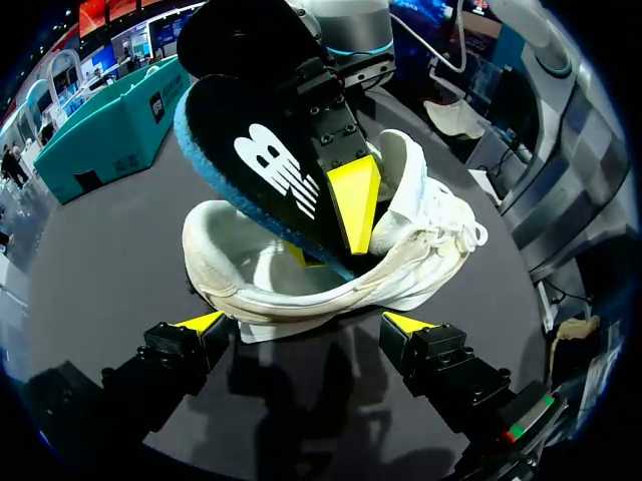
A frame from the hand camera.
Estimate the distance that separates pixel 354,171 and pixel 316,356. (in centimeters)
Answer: 15.2cm
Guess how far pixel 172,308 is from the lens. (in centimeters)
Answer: 16.7cm
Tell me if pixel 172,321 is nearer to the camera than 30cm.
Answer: yes
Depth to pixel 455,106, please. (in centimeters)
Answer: 139.0cm
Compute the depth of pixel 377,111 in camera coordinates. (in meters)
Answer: 0.420m
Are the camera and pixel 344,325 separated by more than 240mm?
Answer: no
